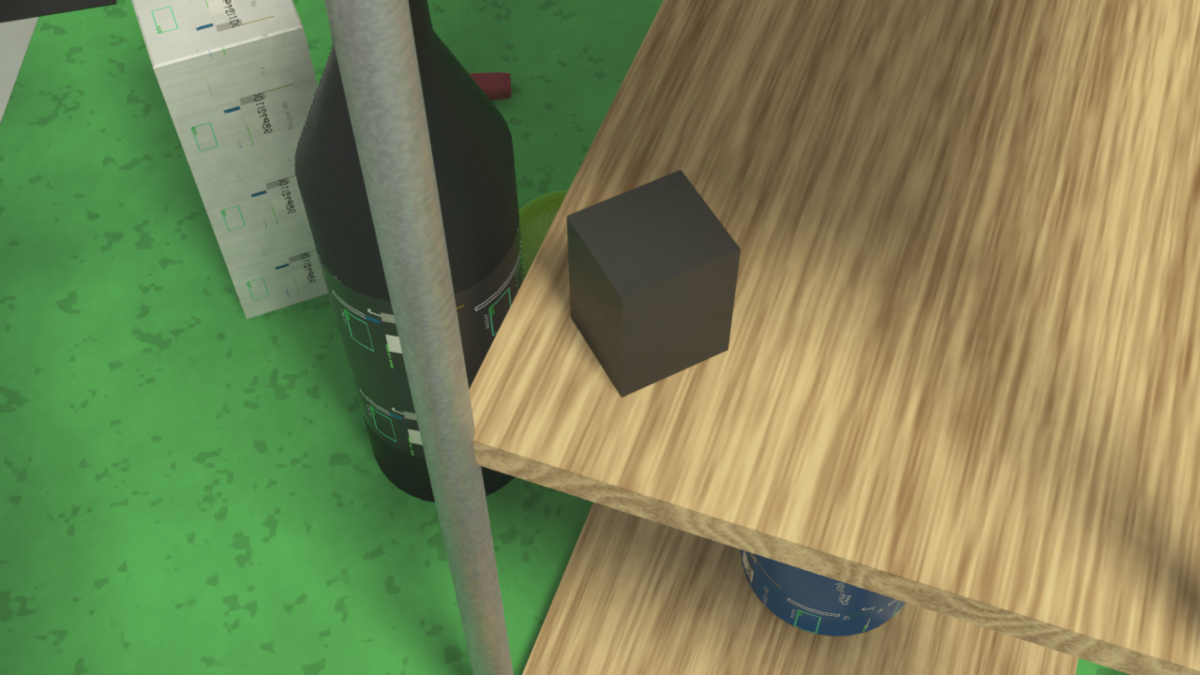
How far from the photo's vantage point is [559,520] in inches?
23.66

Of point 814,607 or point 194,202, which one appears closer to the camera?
point 814,607

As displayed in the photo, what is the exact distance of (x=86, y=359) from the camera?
65.2 centimetres

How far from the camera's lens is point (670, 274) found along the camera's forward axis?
331 mm

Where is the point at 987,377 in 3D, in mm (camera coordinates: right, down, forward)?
(104, 11, 365)

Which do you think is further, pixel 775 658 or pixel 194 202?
pixel 194 202

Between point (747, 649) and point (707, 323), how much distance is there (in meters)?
0.239

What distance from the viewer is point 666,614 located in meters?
0.562

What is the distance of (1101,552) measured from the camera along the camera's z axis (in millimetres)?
336

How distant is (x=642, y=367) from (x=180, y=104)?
28.1 cm

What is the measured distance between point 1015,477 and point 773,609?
22.2cm

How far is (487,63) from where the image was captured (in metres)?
0.766

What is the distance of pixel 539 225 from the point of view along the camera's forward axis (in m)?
0.617

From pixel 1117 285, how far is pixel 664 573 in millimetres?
251

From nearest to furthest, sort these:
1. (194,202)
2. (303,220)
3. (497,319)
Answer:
1. (497,319)
2. (303,220)
3. (194,202)

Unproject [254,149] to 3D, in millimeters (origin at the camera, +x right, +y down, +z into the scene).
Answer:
(-147, -80, 581)

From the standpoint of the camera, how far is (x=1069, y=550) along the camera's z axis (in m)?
0.336
